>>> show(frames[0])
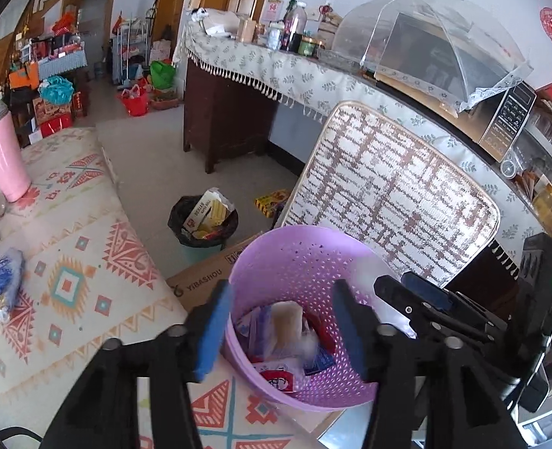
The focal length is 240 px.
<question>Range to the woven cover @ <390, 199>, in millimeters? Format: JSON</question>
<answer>{"result_mm": 409}</answer>
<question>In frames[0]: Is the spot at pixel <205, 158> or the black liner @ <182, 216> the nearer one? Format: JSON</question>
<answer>{"result": "black liner @ <182, 216>"}</answer>
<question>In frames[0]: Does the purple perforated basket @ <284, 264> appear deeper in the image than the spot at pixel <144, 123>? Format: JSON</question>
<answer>{"result": false}</answer>
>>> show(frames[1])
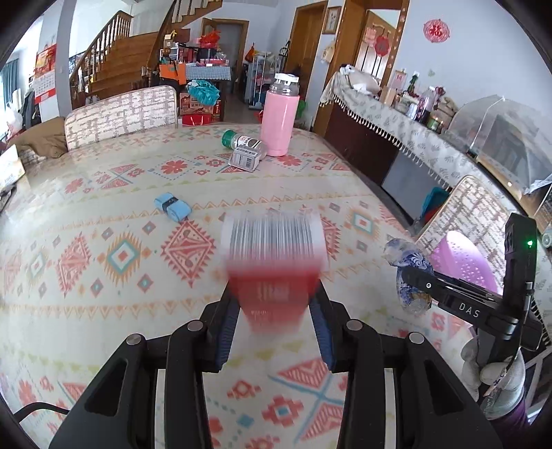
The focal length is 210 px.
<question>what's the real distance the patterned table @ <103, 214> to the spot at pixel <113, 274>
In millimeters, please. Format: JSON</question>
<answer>{"result_mm": 127}</answer>
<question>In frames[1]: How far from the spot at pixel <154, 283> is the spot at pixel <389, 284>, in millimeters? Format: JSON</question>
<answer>{"result_mm": 302}</answer>
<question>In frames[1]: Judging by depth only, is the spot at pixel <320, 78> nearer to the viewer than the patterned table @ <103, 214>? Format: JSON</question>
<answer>{"result": false}</answer>
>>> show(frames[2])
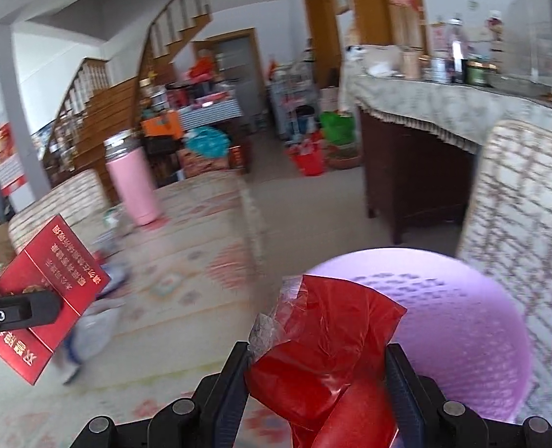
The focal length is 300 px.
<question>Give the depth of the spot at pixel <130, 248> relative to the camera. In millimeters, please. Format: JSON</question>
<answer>{"result_mm": 480}</answer>
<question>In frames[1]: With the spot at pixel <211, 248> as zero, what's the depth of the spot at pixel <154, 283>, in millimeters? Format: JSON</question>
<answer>{"result_mm": -48}</answer>
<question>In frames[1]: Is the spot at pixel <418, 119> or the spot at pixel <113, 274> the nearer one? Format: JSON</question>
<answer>{"result": "spot at pixel <113, 274>"}</answer>
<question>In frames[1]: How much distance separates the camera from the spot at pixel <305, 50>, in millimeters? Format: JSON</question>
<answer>{"result_mm": 2646}</answer>
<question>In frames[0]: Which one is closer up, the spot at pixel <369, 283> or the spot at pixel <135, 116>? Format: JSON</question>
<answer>{"result": "spot at pixel <369, 283>"}</answer>
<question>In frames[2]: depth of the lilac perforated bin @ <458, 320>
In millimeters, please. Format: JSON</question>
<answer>{"result_mm": 251}</answer>
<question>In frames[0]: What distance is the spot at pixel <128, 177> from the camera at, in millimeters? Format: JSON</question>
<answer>{"result_mm": 1337}</answer>
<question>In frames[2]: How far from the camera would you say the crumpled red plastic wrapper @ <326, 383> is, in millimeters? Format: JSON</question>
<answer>{"result_mm": 94}</answer>
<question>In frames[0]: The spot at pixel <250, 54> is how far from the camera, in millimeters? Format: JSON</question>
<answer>{"result_mm": 819}</answer>
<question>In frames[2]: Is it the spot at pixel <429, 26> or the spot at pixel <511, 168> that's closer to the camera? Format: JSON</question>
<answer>{"result": "spot at pixel <511, 168>"}</answer>
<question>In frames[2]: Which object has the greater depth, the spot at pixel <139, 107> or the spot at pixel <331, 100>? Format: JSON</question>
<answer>{"result": "spot at pixel <331, 100>"}</answer>
